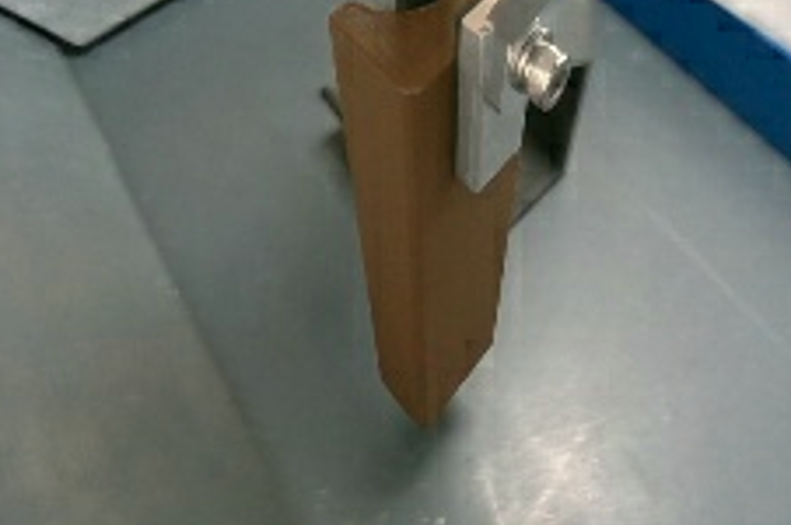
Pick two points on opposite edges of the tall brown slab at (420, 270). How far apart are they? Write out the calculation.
Actual size: about 14.4 cm
Endpoints: (418, 421), (424, 8)
Size in the image = sqrt((424 - 418)^2 + (421 - 8)^2) = 413 px
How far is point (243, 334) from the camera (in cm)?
31.2
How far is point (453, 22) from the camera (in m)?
0.137
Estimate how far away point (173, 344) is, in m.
0.284
